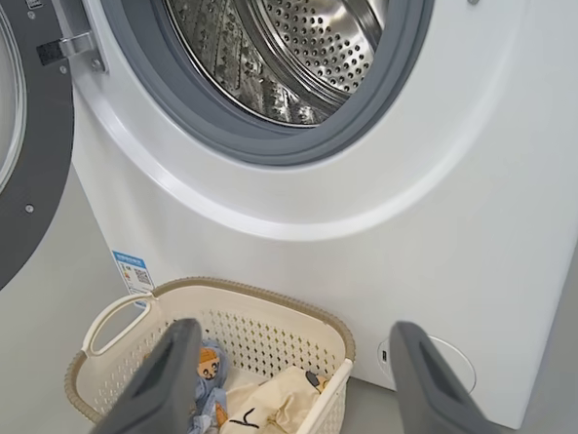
Which sits closer to the camera, the spot at (154, 35) or the spot at (489, 16), in this frame?
Answer:
spot at (489, 16)
Checking: how far is the spot at (304, 185) from my camera right now? Give it in cm.
Answer:
47.4
which of the spot at (106, 155) and the spot at (46, 95) does the camera see from farther away
Answer:
spot at (106, 155)
i need the depth for the spot at (364, 357)
Give it in cm.
Answer:
53.1
please estimate depth for the spot at (49, 335)
Give it in cm.
Answer:
72.5
Kindly provide the distance between the spot at (489, 16) and the spot at (49, 335). Give it in cm.
Answer:
71.7
Calculate the distance from the spot at (304, 185) to the spot at (154, 35). Give it in cm.
Answer:
21.2
